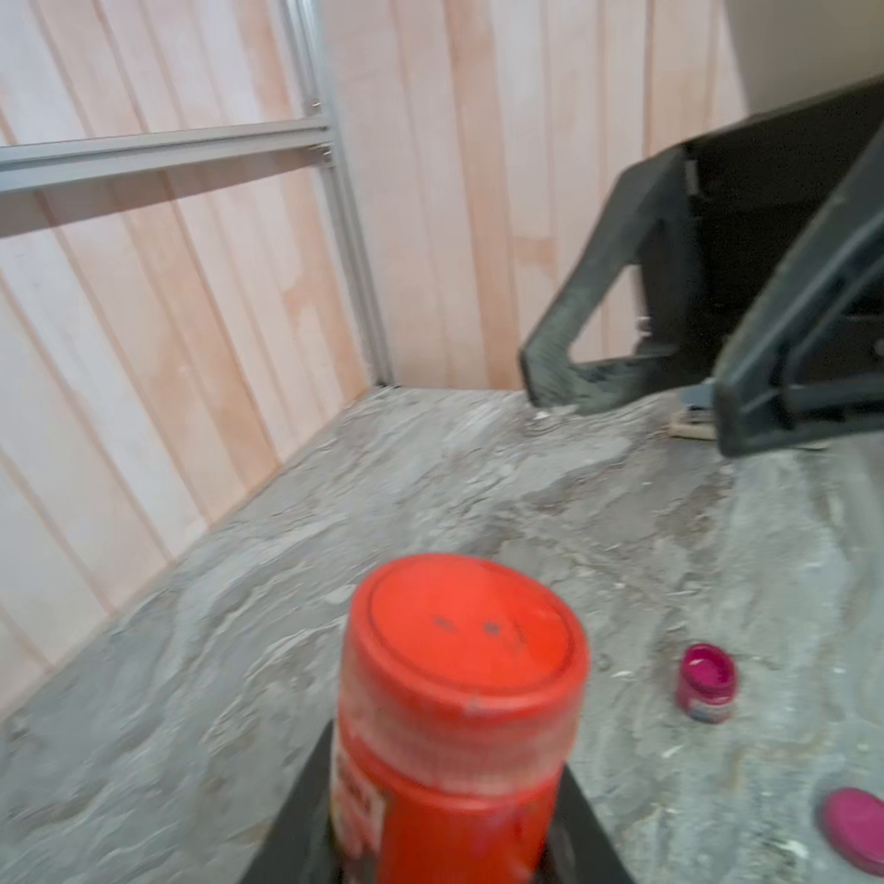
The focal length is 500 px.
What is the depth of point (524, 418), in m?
0.655
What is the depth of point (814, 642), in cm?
33.3
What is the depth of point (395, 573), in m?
0.071
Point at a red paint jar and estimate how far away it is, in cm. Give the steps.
Location: (466, 646)
Endpoints: (338, 711), (574, 736)
Apparent size = √((574 - 338)² + (736 - 711)²) = 237 px
Actual size ≈ 2.9 cm
Distance = focal length × actual size / apparent size = 500 × 2.9 / 237 = 6.1 cm
